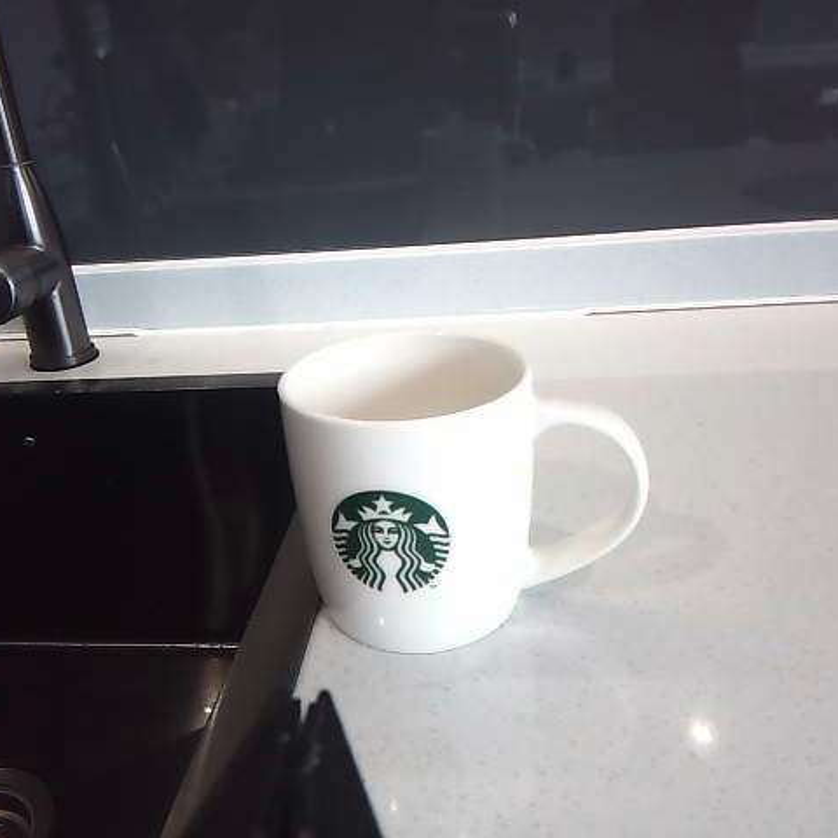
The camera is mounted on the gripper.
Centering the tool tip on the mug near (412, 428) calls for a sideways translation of 0.6 in right.
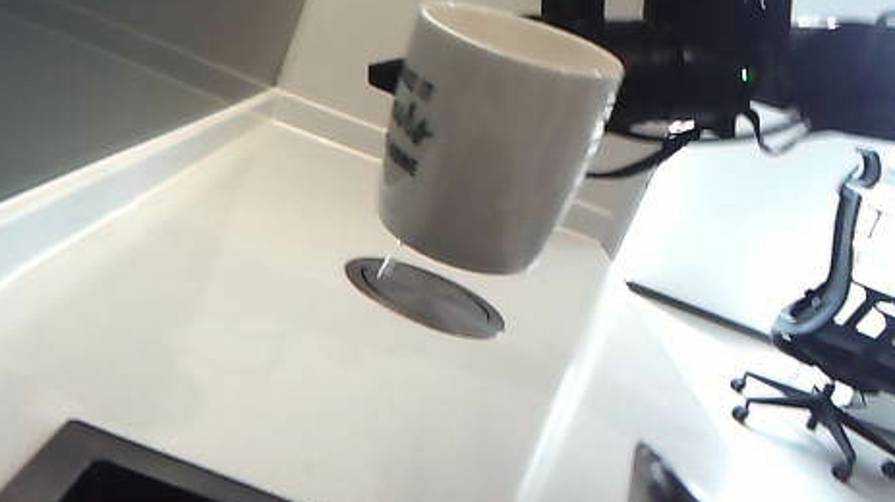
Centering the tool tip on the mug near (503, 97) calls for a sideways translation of 2.1 in right.
